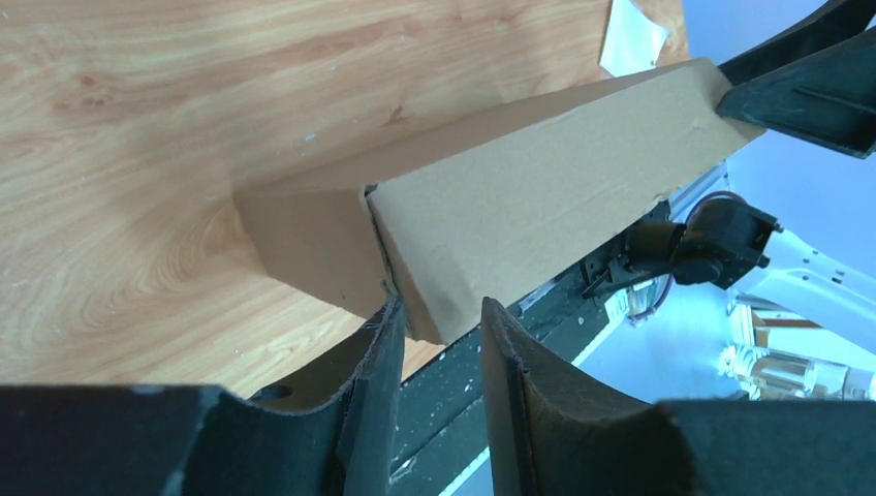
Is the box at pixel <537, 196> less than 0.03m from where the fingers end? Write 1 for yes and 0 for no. 0
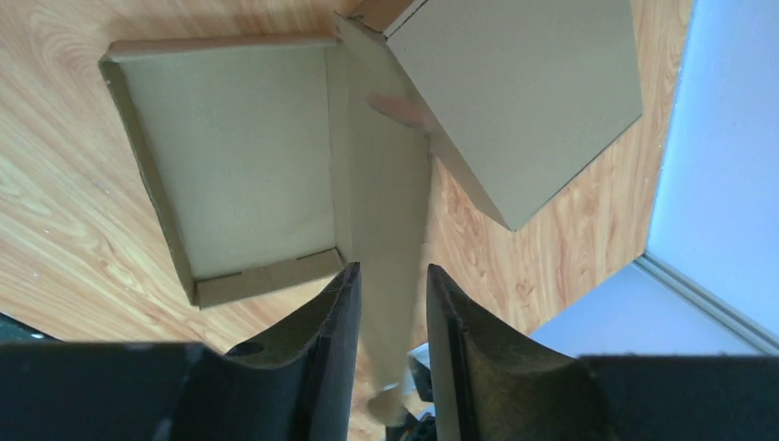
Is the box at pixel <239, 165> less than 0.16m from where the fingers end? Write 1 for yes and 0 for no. 0
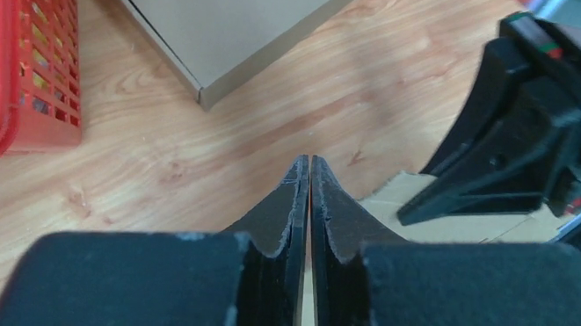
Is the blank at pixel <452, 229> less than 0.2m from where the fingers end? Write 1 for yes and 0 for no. 1
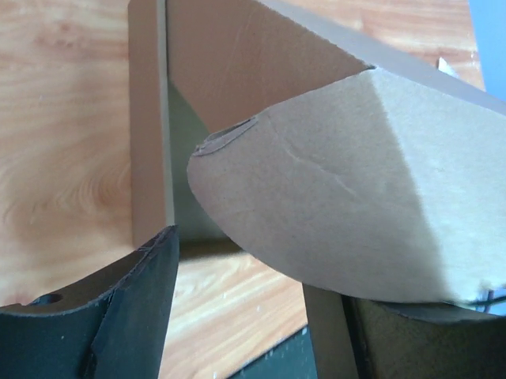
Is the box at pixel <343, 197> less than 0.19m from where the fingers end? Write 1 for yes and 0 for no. 1
